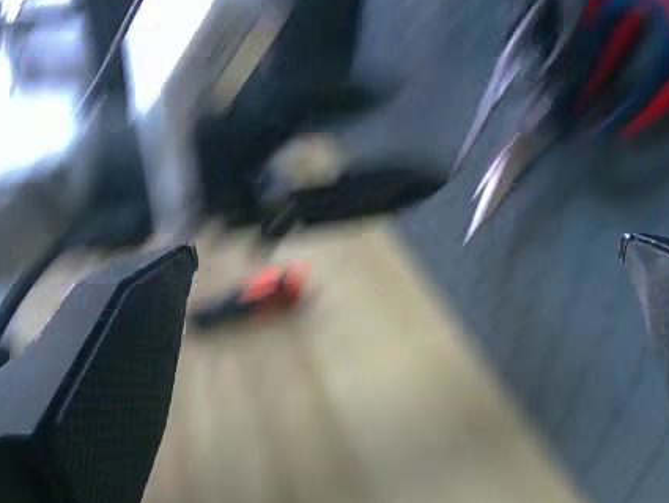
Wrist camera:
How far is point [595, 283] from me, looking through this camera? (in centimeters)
Around 28.1 cm.
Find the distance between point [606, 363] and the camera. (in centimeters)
Around 28.9 cm.
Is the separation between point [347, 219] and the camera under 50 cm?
Yes.
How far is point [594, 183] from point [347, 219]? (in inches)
Around 4.3 in.
